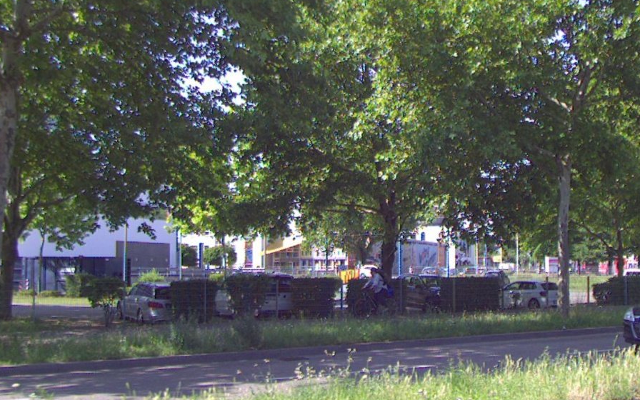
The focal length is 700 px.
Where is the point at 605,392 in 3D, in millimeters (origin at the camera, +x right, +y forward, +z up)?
(2708, 6485, -1755)

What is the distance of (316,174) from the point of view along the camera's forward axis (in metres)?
30.2

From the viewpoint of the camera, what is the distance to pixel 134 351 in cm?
1227

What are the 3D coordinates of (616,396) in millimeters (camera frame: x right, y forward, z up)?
(2802, 6454, -1782)

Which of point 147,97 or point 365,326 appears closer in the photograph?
point 365,326

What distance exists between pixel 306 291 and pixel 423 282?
4.99 metres

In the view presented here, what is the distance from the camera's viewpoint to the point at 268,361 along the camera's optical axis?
11.5 m

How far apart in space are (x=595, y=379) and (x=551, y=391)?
943 mm

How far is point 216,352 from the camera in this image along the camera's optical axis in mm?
12698

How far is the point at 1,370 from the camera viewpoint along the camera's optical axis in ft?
36.2

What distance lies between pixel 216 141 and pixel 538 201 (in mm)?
16183

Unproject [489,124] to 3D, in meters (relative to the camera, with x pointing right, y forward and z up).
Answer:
(4.67, 19.39, 1.98)

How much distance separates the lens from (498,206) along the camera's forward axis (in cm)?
2709

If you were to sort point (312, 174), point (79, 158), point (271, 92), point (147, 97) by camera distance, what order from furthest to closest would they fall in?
point (312, 174) > point (79, 158) > point (147, 97) > point (271, 92)

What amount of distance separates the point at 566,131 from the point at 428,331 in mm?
7731

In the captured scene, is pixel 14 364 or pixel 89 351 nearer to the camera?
pixel 14 364

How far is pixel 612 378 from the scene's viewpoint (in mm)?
6805

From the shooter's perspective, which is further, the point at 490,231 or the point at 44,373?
the point at 490,231

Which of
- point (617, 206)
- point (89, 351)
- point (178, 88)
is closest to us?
point (89, 351)

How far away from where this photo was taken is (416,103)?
19734 millimetres

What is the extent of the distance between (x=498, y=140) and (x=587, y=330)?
529cm

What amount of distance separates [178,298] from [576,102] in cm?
1320

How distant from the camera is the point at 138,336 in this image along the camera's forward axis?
45.4 ft
